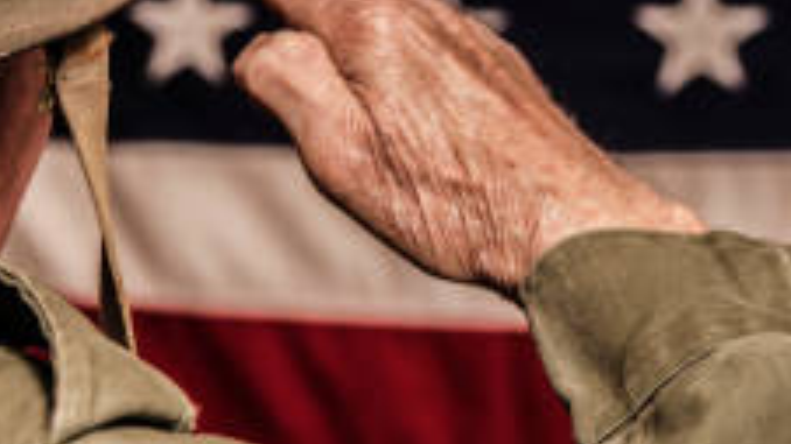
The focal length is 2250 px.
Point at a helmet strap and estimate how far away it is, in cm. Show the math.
Pixel: (89, 148)
Endpoints: (78, 33), (120, 344)
Apparent size = √((120 - 78)² + (344 - 33)²) = 314 px
Real size ≈ 11.1 cm
Depth = focal length · real size / apparent size = 2250 · 11.1 / 314 = 79.5 cm
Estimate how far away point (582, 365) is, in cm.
75.2
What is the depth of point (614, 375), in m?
0.741
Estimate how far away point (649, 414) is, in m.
0.724
